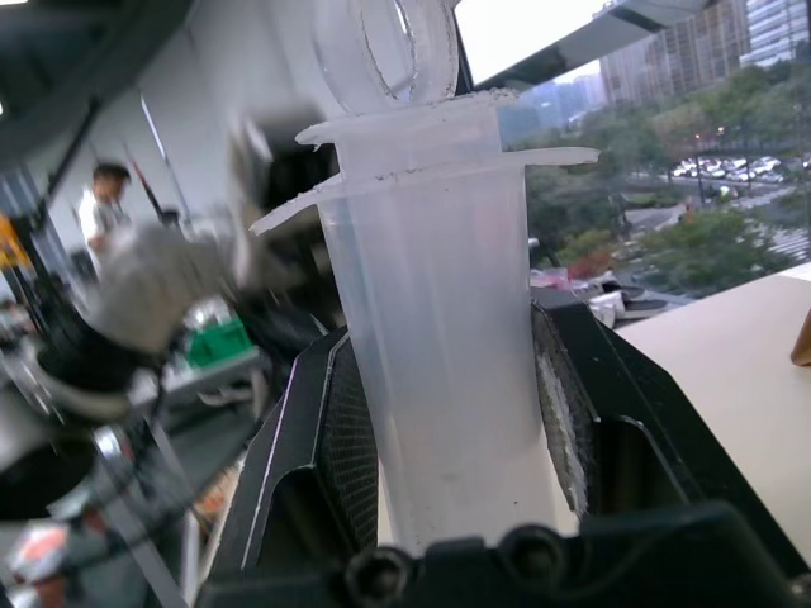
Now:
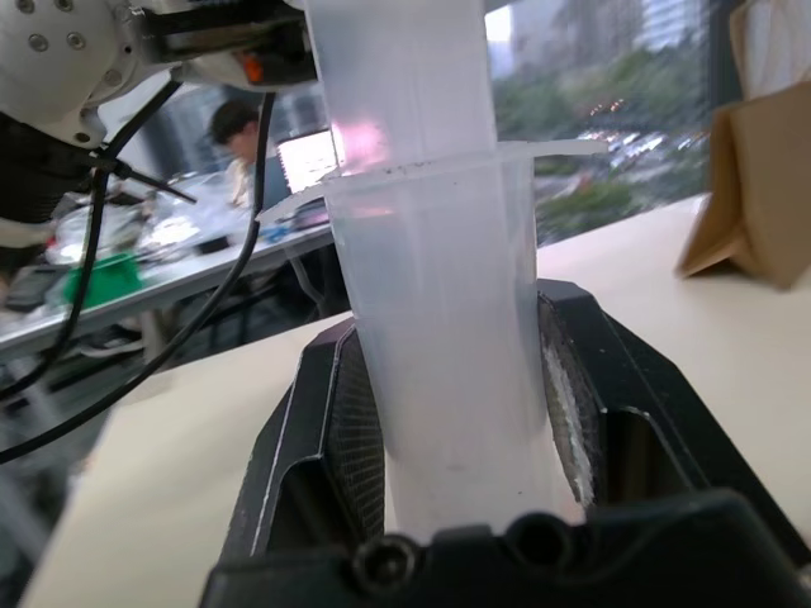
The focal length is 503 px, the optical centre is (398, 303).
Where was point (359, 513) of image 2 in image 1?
on the gripper
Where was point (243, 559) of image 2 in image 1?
on the gripper
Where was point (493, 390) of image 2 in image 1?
moved
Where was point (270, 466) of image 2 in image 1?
on the gripper
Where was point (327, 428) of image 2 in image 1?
on the gripper
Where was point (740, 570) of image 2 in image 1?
on the gripper
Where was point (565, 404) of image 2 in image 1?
on the gripper
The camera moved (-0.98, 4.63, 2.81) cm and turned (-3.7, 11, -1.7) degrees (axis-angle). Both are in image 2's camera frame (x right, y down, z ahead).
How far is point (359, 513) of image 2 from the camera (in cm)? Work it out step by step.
In image 1: it moves with the camera, so can't triangulate
Depth by eye ≈ 6.9 cm
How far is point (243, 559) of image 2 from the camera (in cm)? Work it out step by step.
In image 1: it moves with the camera, so can't triangulate
Depth by eye ≈ 6.0 cm
